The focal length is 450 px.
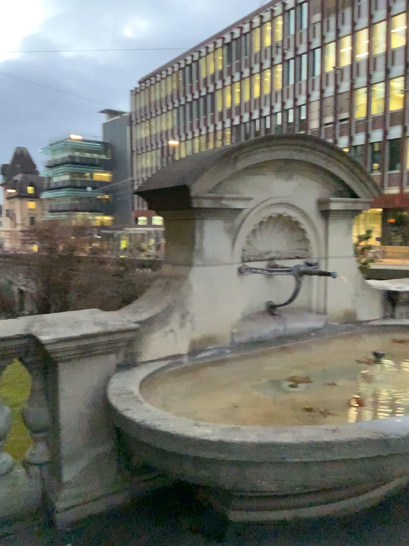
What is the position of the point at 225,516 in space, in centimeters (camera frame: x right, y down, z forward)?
(12, 136, 249)

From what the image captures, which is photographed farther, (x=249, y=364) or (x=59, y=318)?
(x=249, y=364)

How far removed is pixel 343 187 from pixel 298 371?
4.80 ft

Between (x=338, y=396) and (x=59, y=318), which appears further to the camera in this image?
(x=338, y=396)

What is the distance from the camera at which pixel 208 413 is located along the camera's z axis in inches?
118

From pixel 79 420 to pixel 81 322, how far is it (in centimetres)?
52

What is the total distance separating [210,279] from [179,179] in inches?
27.0

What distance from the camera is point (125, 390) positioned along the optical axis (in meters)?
2.20

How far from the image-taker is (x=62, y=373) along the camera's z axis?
2408 mm

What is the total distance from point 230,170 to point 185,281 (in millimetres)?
779

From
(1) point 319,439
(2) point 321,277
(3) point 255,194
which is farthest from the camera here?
(2) point 321,277

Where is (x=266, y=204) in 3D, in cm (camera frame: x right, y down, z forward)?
(44, -44, 321)

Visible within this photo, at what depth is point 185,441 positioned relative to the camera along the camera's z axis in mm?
1802

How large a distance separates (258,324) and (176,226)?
0.94 meters

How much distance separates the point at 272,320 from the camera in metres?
3.36

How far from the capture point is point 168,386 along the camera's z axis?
2.81 m

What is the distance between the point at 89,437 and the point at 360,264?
249 cm

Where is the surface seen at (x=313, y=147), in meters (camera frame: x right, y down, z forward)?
(0.78, -0.85, 3.22)

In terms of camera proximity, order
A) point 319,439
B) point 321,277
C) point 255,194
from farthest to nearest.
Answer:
1. point 321,277
2. point 255,194
3. point 319,439

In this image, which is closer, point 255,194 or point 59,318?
point 59,318

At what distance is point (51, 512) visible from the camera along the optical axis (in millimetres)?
2426

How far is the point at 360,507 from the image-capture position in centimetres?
252

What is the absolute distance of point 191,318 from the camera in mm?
2895
